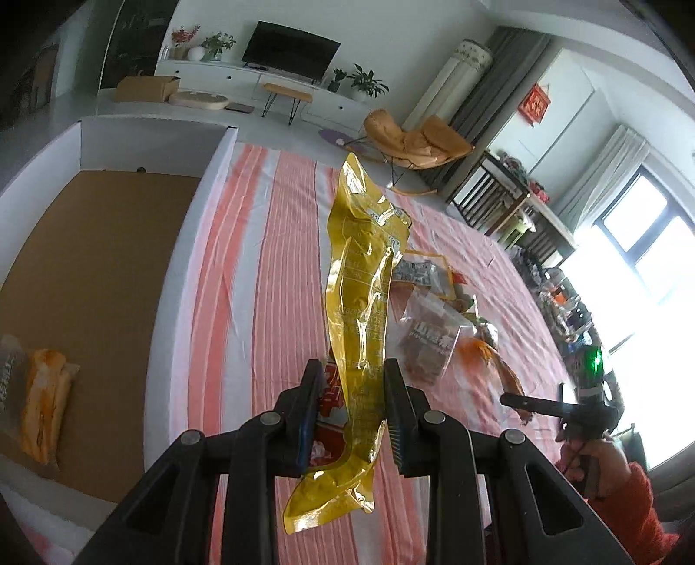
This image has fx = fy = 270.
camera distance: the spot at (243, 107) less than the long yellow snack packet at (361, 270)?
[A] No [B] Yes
A
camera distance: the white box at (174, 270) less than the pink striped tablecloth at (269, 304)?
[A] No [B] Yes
B
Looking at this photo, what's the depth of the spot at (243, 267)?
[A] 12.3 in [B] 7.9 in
A
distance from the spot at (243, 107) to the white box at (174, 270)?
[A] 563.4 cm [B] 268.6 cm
B
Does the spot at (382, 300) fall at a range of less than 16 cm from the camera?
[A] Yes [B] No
A
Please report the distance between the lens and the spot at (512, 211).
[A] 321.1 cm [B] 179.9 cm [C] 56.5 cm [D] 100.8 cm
B
